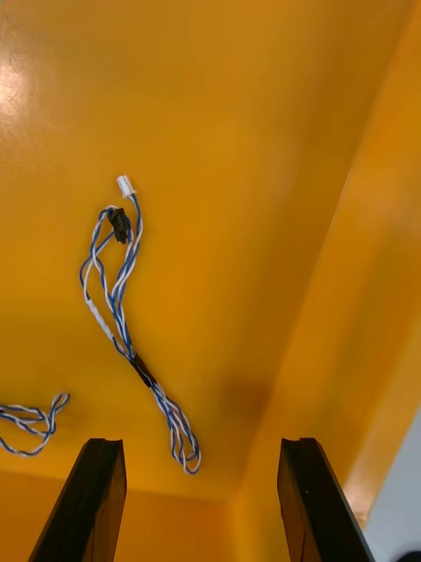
Give the 3D distance separating the surface at (x=174, y=510) and the surface at (x=17, y=215). Report lengths in mm. Leave out the unit. -> 171
Which is closest to the camera between the surface at (x=156, y=146) and the surface at (x=235, y=403)? -> surface at (x=156, y=146)
How far is the surface at (x=174, y=510) from where the picture was taken, in mm? Leave out the unit. -> 188
